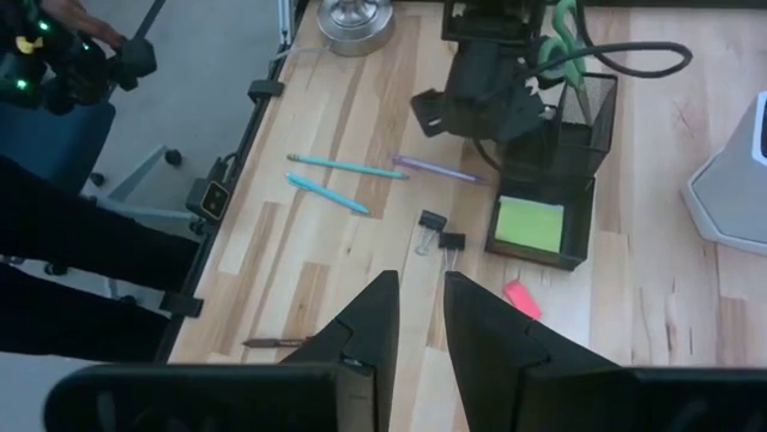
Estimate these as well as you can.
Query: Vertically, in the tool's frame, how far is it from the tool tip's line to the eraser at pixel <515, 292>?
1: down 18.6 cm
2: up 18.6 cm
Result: 1
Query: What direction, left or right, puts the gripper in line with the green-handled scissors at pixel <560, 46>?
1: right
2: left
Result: 1
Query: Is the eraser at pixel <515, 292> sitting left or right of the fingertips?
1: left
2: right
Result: 2
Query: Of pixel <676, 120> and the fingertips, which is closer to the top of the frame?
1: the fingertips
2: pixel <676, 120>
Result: 2
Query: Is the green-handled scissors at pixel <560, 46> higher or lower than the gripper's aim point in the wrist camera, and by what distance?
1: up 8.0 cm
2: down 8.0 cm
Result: 1
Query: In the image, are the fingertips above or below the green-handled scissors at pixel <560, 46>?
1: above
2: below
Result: 2
